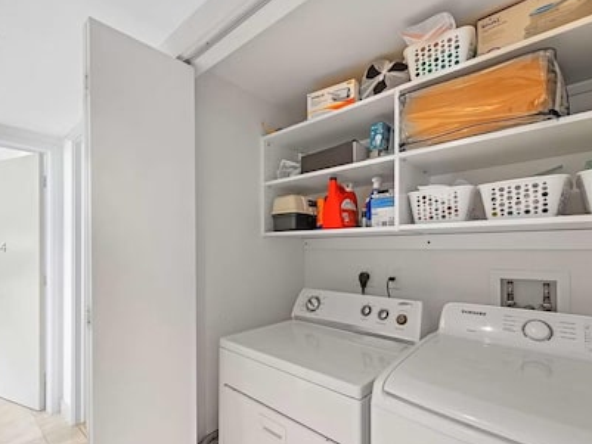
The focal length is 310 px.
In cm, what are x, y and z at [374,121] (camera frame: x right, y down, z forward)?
(38, -48, 160)

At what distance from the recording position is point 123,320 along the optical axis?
46.3 inches

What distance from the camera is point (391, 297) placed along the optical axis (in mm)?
1698

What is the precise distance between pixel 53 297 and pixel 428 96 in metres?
3.07

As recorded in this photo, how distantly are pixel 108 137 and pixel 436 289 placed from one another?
161cm

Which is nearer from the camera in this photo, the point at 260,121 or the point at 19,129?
the point at 260,121

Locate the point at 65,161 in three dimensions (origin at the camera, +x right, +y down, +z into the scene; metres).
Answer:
(-1.99, -0.50, 2.70)

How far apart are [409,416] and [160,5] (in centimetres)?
174

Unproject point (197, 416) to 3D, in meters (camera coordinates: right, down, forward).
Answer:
(-0.49, 0.97, 1.44)

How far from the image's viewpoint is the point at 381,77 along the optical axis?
1.40 metres

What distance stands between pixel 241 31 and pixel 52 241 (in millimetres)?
2441

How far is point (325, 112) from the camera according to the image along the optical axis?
157cm

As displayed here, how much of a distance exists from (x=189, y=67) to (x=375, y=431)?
5.30 ft

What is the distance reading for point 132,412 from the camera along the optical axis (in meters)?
1.16

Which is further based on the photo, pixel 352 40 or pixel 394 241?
pixel 394 241

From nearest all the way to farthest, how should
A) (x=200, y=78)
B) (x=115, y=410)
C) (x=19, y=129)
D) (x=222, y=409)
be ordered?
1. (x=115, y=410)
2. (x=222, y=409)
3. (x=200, y=78)
4. (x=19, y=129)

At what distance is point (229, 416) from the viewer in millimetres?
1352

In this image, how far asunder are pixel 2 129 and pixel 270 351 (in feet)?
8.97

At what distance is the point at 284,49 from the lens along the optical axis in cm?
149

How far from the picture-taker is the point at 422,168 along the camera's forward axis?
4.76 feet

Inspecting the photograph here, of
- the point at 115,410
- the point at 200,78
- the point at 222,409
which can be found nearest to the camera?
the point at 115,410

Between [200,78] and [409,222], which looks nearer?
[409,222]

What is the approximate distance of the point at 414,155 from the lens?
1.27 m
